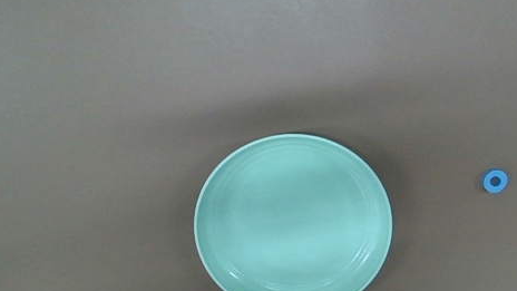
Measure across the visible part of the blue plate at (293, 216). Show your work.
True size ≈ 19.7 cm
Edges: (194, 225), (391, 225)
Size in the image = 391 − 194 = 197 px
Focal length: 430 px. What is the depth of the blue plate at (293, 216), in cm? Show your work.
Depth = focal length × true size / size in the image = 430 × 19.7 / 197 = 43.0 cm
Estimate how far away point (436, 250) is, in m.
0.47
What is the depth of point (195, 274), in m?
0.47
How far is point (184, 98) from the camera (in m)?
0.42
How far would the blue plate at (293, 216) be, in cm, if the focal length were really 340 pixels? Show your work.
Depth = focal length × true size / size in the image = 340 × 19.7 / 197 = 34.0 cm
